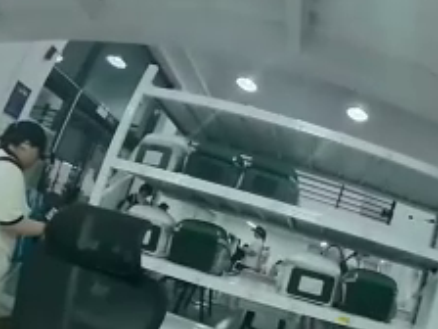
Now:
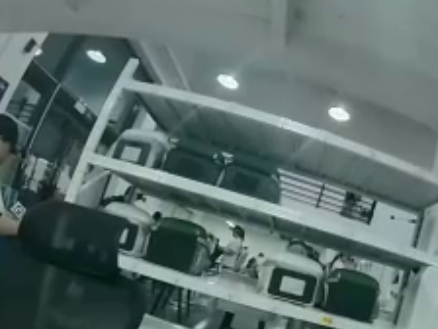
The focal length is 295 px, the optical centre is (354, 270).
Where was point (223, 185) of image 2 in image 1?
[243, 187]
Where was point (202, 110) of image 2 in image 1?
[220, 114]
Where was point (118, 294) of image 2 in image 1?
[141, 293]
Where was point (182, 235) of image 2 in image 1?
[204, 237]
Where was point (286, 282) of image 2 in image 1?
[305, 282]
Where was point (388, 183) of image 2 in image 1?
[406, 183]
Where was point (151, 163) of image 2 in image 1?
[172, 166]
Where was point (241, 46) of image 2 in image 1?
[257, 49]
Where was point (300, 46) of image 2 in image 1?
[315, 48]
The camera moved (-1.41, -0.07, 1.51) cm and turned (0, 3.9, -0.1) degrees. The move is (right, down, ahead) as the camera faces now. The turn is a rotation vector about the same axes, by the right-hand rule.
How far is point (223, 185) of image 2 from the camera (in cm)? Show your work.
Match in image 1: (243, 187)
Lens distortion: too large to triangulate
Depth ≈ 139.8 cm
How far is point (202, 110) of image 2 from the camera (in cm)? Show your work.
Match in image 1: (220, 114)
Lens distortion: too large to triangulate
Depth ≈ 132.3 cm
